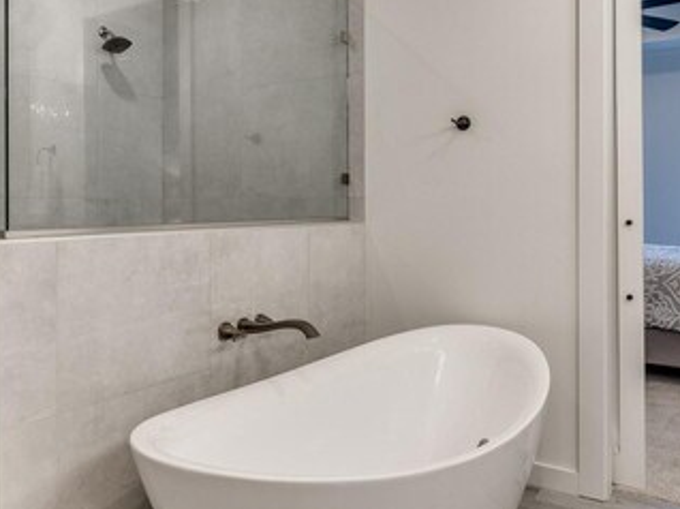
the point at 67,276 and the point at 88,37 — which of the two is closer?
the point at 67,276

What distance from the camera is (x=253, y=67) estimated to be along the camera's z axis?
2549 millimetres

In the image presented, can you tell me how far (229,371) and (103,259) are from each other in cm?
59

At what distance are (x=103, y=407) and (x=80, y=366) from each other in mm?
140

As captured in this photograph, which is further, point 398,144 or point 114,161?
point 398,144

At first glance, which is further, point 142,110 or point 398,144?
point 398,144

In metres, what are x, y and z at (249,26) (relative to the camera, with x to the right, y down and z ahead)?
(-0.37, -0.94, 2.53)

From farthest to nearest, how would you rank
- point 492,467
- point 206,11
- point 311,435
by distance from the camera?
point 206,11, point 311,435, point 492,467

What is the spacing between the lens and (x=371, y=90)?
275 cm

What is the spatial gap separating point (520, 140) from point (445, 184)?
1.18 ft

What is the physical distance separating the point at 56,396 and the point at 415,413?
1163mm

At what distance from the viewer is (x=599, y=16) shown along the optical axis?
7.08 ft

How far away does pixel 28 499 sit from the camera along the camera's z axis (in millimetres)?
1553

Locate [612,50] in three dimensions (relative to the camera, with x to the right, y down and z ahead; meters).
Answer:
(1.01, -0.76, 2.23)

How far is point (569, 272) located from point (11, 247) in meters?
1.81

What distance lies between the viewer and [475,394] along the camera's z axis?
87.2 inches

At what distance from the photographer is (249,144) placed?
2.52 m

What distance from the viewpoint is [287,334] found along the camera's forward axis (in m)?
2.35

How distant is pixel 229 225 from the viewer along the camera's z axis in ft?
7.14

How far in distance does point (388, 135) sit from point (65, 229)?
1.46 m

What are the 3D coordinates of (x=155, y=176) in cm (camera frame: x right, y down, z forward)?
(-62, -27, 213)

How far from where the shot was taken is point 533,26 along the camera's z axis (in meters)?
2.31

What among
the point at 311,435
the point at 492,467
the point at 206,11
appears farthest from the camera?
the point at 206,11
